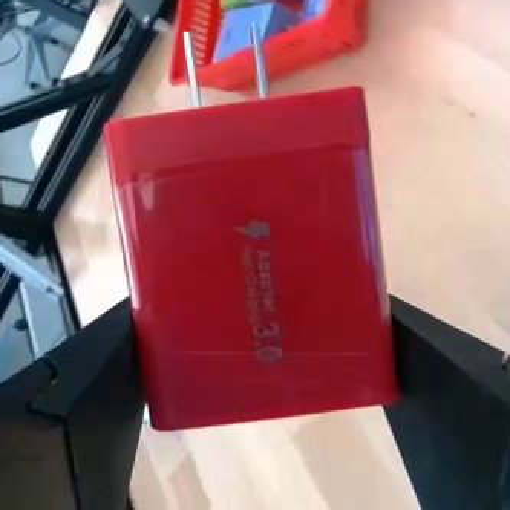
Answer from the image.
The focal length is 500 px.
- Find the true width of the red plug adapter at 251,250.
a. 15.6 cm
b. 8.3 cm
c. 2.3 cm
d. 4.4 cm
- d
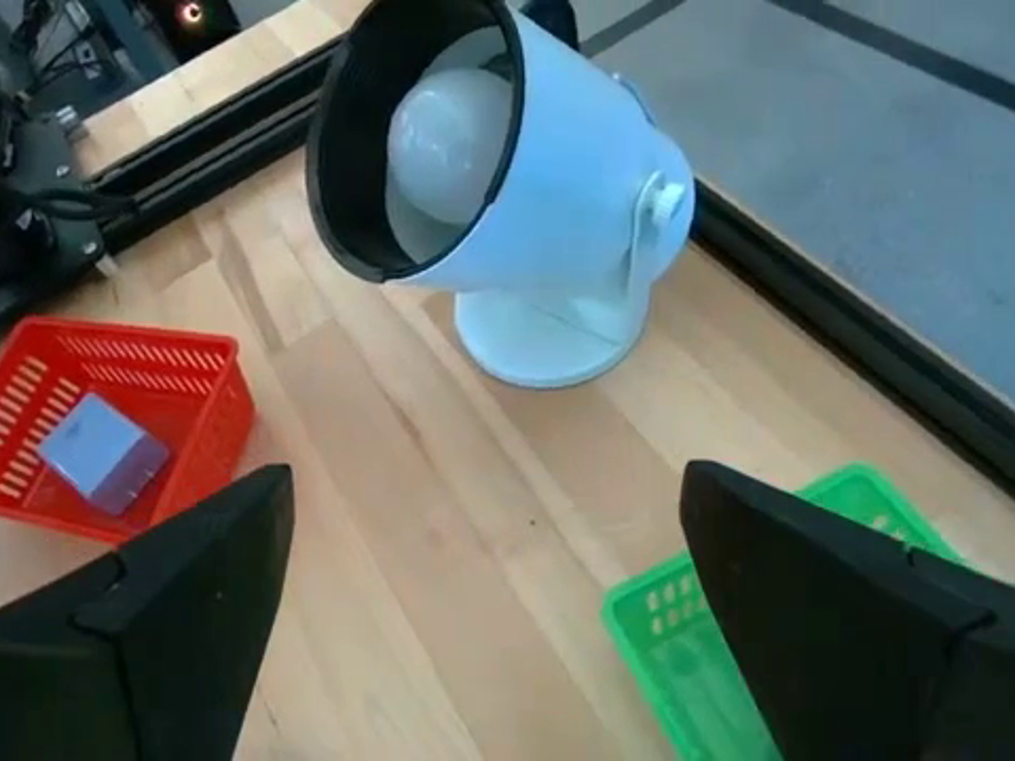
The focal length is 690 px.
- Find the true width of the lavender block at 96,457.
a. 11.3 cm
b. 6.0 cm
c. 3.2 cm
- b
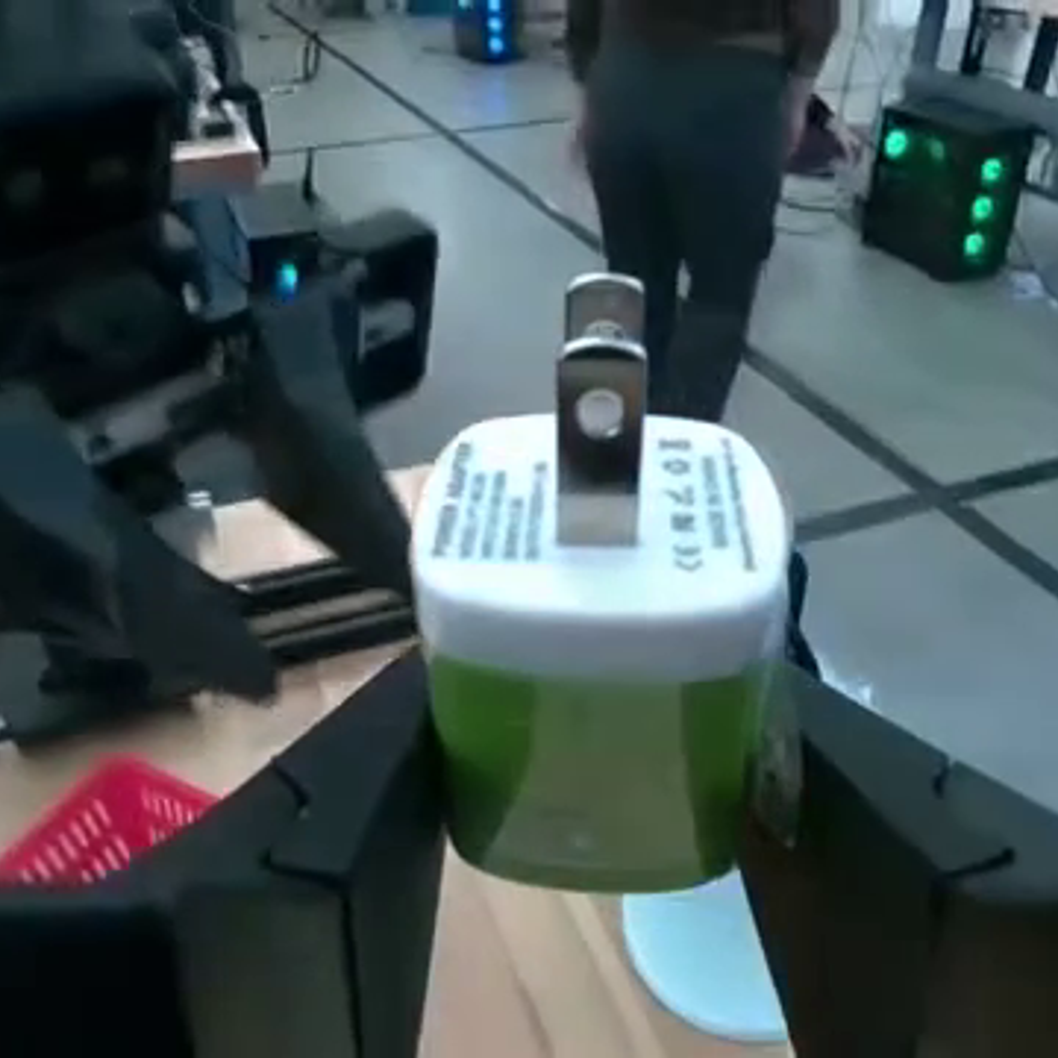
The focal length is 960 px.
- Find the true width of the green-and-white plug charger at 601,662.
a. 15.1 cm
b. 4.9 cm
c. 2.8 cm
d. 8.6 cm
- c
